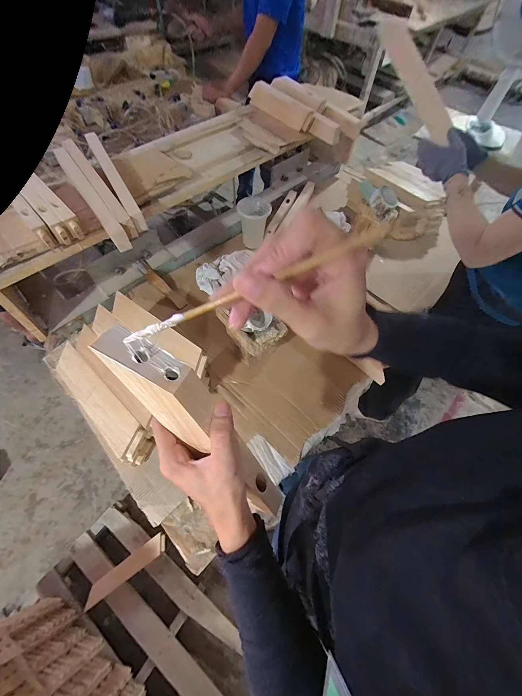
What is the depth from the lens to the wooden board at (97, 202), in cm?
69.1
